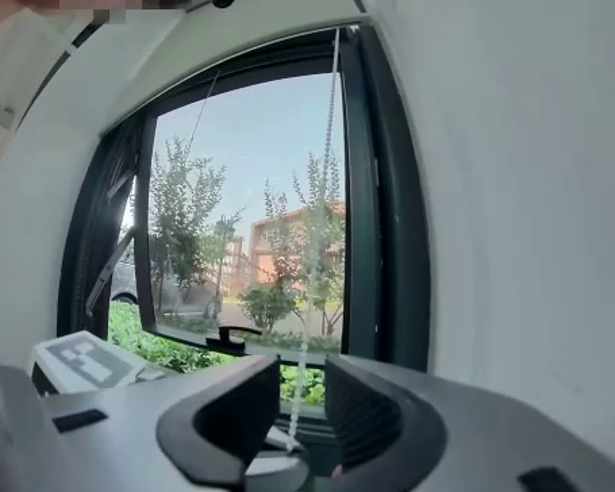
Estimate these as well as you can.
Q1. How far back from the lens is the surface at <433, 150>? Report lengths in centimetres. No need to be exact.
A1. That's 18 centimetres.

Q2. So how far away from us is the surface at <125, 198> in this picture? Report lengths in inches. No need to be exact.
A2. The depth is 20 inches.

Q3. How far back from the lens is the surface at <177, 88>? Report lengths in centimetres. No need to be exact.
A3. Looks like 45 centimetres.

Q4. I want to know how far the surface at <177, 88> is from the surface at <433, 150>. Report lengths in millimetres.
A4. 681 millimetres

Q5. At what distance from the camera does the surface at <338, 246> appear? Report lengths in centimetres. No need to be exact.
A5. 45 centimetres.

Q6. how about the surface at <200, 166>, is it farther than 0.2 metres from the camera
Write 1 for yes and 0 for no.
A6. 1

